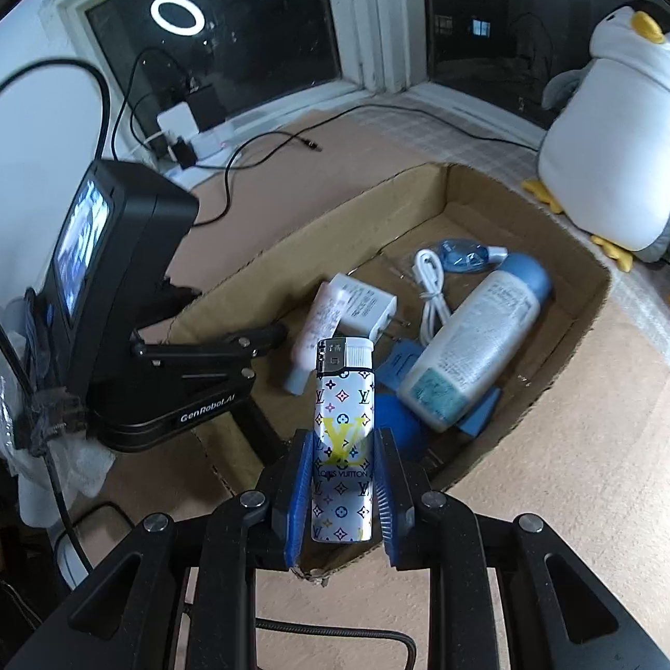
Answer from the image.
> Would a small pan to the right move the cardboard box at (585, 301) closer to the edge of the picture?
No
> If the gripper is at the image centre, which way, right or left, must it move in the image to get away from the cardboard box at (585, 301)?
Left
